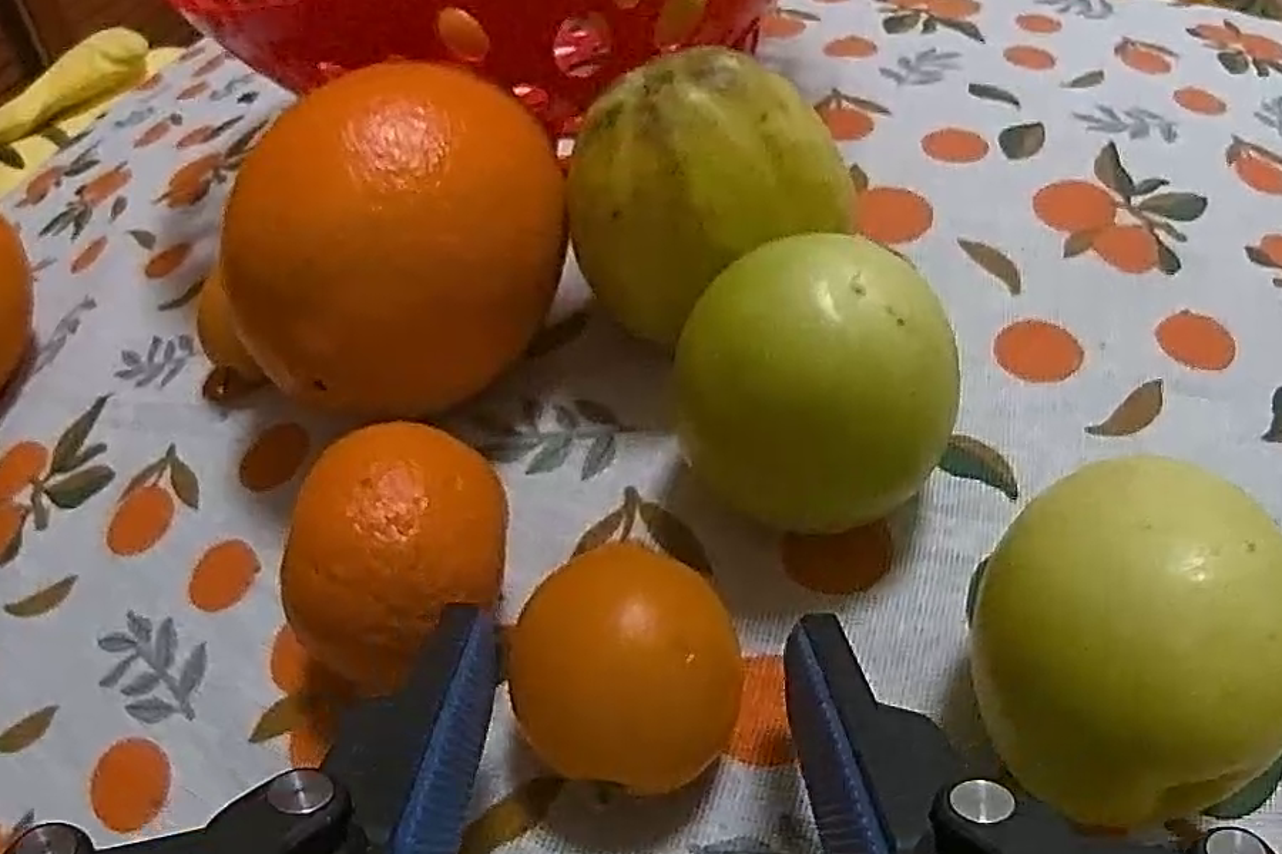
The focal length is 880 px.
the smaller orange at x=626, y=651 grasp width: 33 mm
depth to the orange-patterned cloth: 202 mm
larger camera distance the smaller orange at x=626, y=651 or the yellow-green fruit at x=704, y=155: the yellow-green fruit
